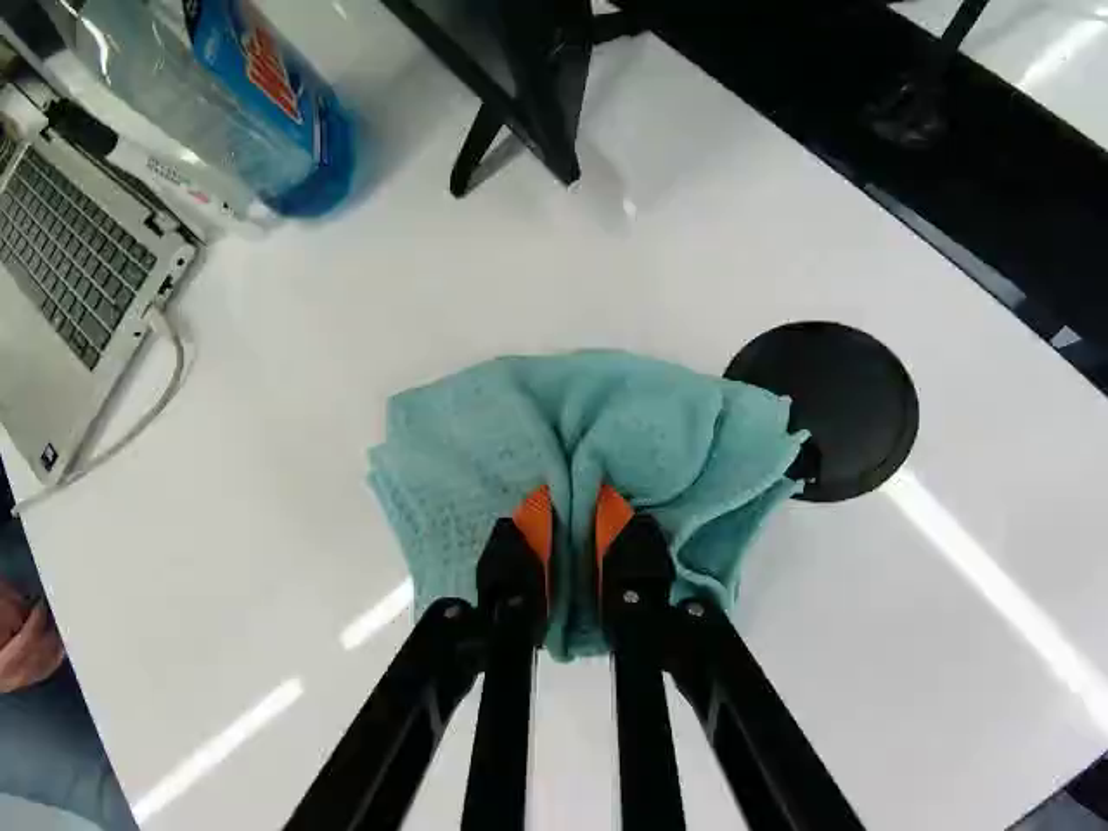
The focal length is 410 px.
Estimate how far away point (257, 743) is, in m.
0.240
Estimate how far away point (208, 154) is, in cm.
22.2
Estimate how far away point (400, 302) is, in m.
0.260
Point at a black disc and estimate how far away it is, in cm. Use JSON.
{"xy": [837, 405], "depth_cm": 19.7}
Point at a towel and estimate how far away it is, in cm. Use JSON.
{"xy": [658, 412], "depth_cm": 16.2}
